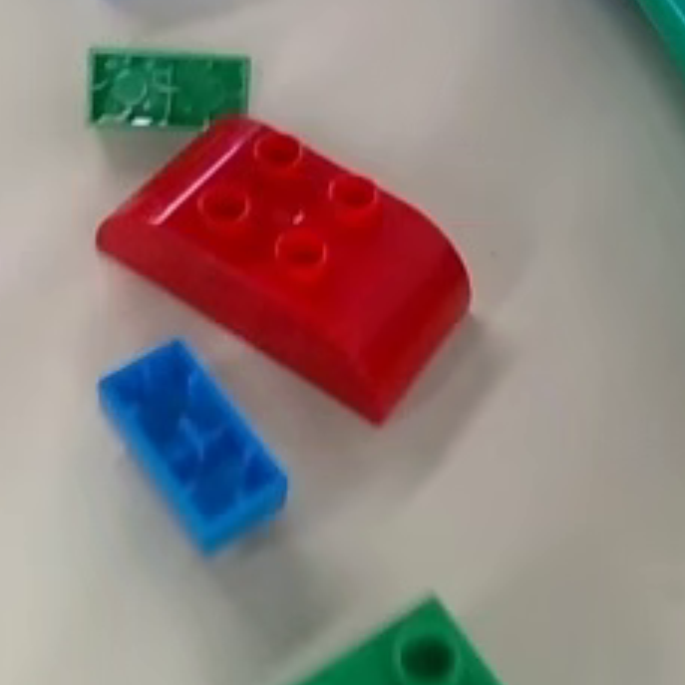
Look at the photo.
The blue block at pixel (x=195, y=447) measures 17 mm across.
